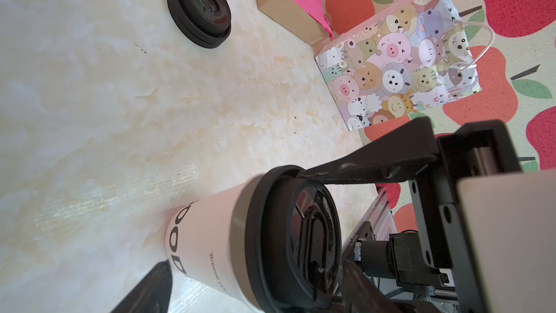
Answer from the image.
Operator: Compute the lateral displacement of the upright cup at x=206, y=251 from the center of the fingertips. No need to be exact.
Robot: 32 millimeters left
Operator: Determine the axial distance between the fingertips and the lid at x=263, y=241. No need to be exact.
Robot: around 28 millimeters
Operator: How far to go forward till I'm level with the upright cup at x=206, y=251? No need to be exact.
Robot: around 47 millimeters
Operator: side-to-side offset of the lid at x=263, y=241 from fingertips
No need to be exact.
Robot: 6 millimeters right
